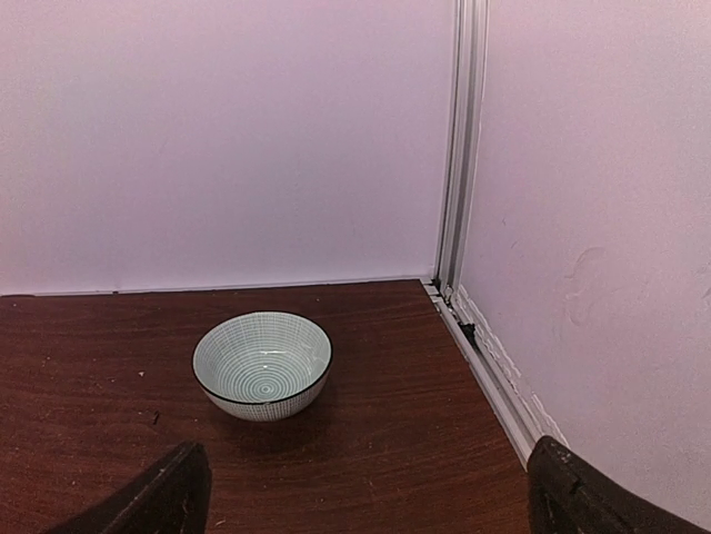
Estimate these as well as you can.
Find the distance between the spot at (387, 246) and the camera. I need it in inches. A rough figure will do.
20 in
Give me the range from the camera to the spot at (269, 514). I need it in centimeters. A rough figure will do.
21 cm
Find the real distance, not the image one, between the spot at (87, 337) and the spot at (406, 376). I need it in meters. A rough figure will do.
0.37 m
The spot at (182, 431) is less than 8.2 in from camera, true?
no
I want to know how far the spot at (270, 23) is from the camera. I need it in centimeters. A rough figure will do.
37 cm
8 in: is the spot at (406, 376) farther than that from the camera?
yes
